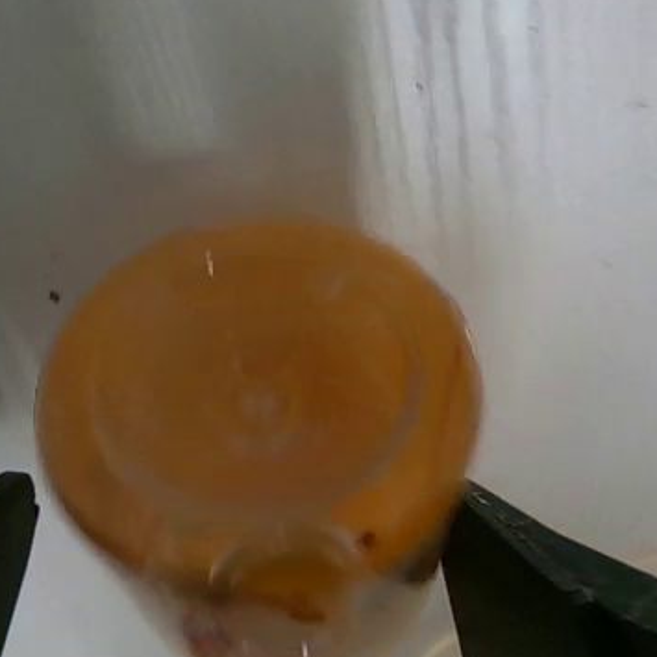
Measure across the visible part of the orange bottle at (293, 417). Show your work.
Physical size ~ 7.9 cm
Edge pixels: (130, 580), (430, 281)
Size in the image = sqrt((430 - 130)**2 + (580 - 281)**2) = 424 px
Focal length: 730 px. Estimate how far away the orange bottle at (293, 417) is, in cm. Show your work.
Distance = focal length * physical size / size in the image = 730 * 7.9 / 424 = 13.6 cm
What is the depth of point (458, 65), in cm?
12.1
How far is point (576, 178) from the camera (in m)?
0.137
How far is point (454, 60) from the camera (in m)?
0.120
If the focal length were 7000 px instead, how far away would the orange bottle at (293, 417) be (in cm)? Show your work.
Distance = focal length * physical size / size in the image = 7000 * 7.9 / 424 = 130.4 cm
